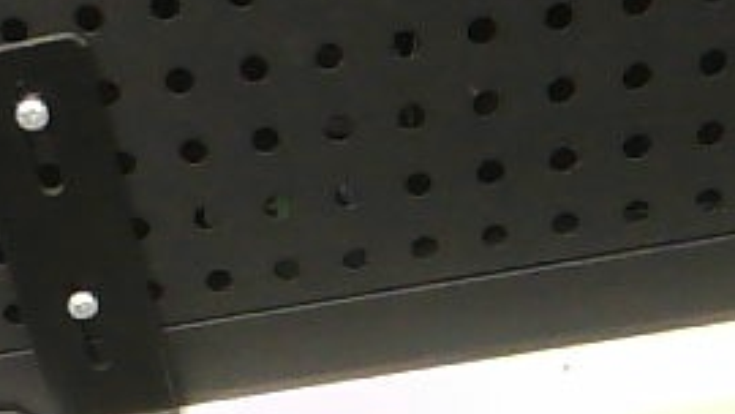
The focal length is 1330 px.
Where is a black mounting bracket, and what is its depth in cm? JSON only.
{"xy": [39, 129], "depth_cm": 29.1}
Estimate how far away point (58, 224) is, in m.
0.304
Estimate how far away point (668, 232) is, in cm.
31.3
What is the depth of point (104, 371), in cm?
32.5
